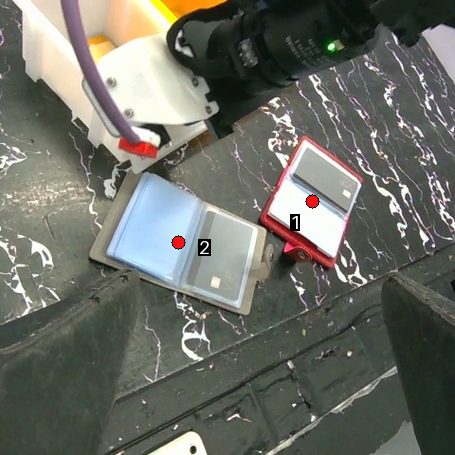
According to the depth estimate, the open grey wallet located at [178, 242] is 391 mm from the camera.
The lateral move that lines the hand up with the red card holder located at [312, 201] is 59 mm to the right.
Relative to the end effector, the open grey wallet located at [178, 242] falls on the left.
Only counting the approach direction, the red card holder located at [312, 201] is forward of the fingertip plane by 267 mm.
